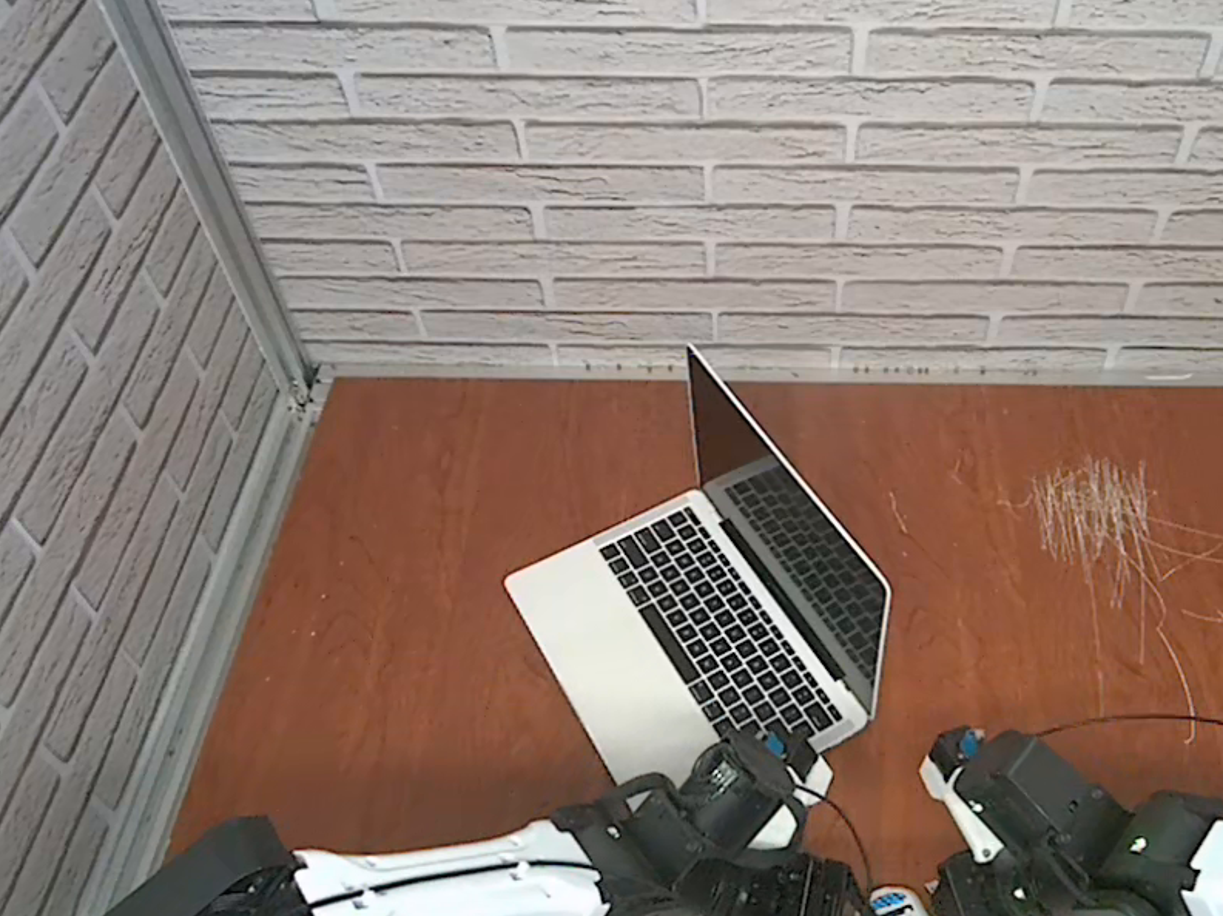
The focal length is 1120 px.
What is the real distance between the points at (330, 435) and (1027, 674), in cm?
76.1
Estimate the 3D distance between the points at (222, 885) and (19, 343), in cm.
54.3
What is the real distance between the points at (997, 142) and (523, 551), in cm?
59.5
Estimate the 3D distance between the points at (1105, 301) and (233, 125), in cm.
87.9
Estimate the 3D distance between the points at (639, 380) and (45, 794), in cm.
65.8
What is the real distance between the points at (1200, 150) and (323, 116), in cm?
81.9
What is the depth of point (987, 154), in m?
1.058
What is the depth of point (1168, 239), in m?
1.135
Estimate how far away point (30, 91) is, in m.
0.821
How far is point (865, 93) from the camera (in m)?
1.009
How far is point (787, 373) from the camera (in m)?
1.269
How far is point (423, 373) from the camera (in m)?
1.253
